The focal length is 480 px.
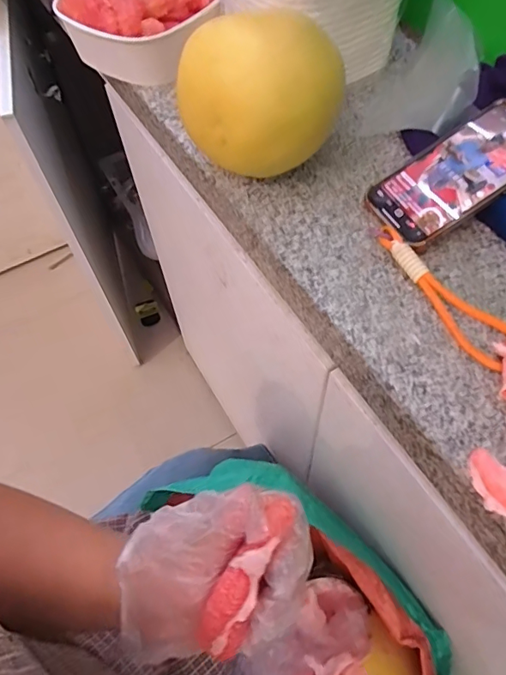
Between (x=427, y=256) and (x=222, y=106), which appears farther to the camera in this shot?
(x=427, y=256)

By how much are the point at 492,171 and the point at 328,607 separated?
485 millimetres

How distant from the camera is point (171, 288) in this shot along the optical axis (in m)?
1.04

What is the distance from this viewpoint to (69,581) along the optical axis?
1.018 ft

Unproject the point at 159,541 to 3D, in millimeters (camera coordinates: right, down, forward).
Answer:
(-49, 108, 263)

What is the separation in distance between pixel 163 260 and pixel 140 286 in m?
0.30

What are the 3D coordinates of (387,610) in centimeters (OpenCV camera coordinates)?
(13.4, 26.9, 47.9)

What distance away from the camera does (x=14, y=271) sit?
4.259 feet

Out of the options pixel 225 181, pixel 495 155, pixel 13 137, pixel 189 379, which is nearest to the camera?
pixel 495 155

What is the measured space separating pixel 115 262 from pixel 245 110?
977 millimetres

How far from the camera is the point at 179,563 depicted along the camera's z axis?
10.02 inches

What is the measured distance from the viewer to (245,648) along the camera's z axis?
26.2 centimetres

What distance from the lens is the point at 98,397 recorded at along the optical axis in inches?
47.63

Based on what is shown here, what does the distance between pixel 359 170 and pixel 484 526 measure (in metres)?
0.31

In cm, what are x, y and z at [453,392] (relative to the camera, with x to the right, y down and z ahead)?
(13.6, 3.6, 32.0)

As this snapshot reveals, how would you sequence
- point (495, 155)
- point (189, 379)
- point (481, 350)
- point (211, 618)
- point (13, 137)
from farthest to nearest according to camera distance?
point (189, 379)
point (13, 137)
point (495, 155)
point (481, 350)
point (211, 618)

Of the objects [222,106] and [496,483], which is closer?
[496,483]

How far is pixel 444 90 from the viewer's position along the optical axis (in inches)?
15.99

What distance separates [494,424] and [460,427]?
22mm

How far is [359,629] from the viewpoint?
1.748 ft

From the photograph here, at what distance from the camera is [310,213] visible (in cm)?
41.3

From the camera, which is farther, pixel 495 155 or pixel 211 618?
pixel 495 155

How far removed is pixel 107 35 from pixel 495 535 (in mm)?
523
